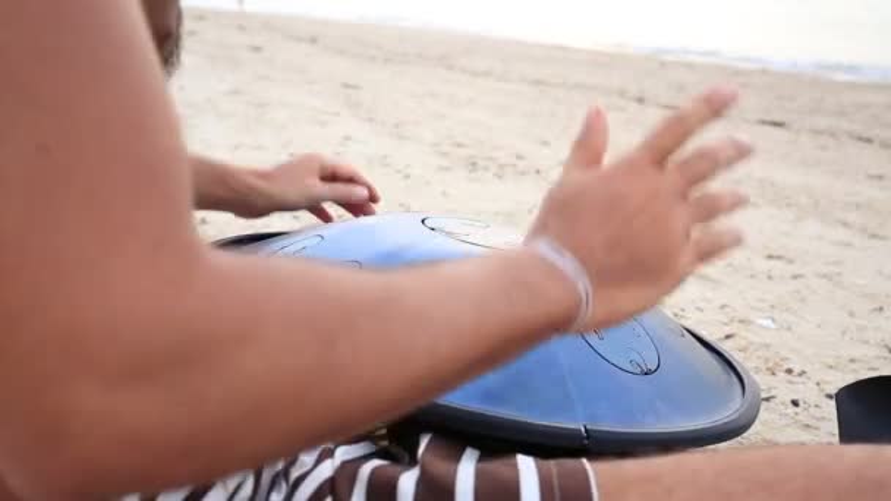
The scene depth at the white bracelet at 570,274 is 3 ft.
In camera coordinates, pixel 542,378 has a depth of 4 ft.
The distance from the camera to the handpan drum at 560,371 is 5 ft.
Along the camera's viewing axis, pixel 494,386 is 4 ft out.
The distance from the camera to pixel 372,242 is 5 ft.
From where the picture was taken, pixel 635,295 is about 3 ft away.
The segment joining pixel 542,378 and the white bracelet at 570,274 has a length of 1 ft.
